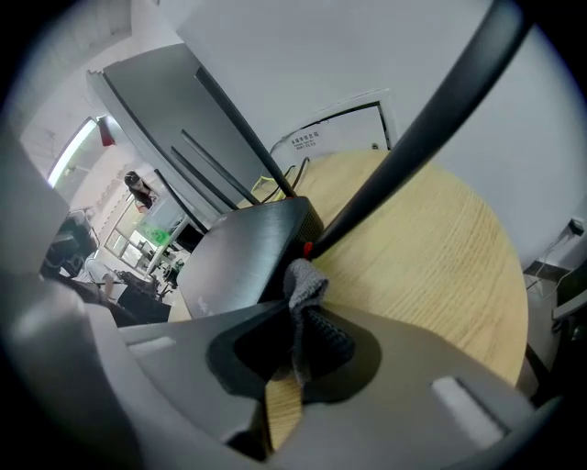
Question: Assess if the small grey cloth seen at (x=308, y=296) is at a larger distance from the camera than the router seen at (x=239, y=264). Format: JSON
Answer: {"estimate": false}

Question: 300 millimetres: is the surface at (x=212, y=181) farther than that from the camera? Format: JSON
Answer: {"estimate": true}

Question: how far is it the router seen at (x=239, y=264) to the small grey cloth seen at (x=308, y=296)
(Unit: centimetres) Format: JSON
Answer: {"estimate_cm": 7.4}

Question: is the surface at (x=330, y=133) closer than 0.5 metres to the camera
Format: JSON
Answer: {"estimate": true}

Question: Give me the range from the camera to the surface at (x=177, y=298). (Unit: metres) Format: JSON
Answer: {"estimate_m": 0.256}

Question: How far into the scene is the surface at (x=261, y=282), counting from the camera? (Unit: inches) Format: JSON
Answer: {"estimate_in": 3.9}

